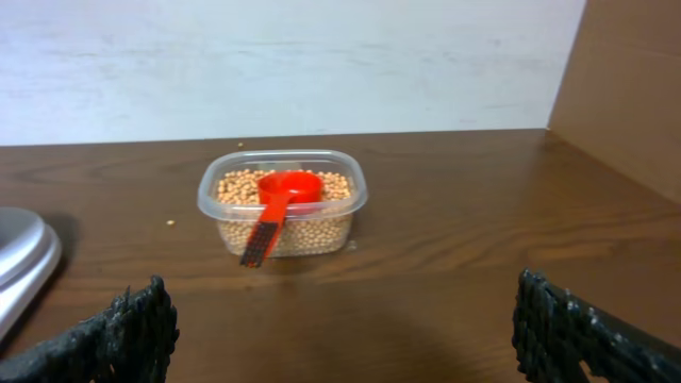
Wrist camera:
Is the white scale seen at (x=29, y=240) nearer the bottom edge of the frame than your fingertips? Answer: No.
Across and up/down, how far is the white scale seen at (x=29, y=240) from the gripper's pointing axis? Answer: Left 27.9 centimeters, down 9.9 centimeters.
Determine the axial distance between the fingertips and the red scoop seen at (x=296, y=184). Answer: 25.2 centimeters.
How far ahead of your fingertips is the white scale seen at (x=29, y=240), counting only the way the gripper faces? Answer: 18.7 centimeters.
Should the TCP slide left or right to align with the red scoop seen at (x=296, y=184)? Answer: Left.
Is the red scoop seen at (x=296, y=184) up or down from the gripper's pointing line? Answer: Down.
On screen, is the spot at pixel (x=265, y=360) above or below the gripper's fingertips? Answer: Below.
